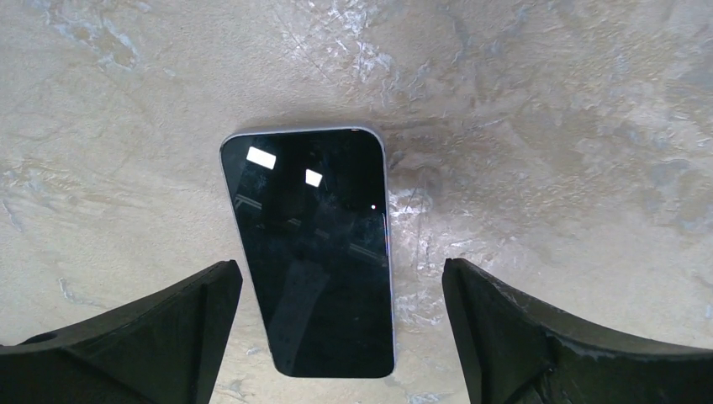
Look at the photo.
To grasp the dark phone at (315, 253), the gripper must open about 6.9 cm.
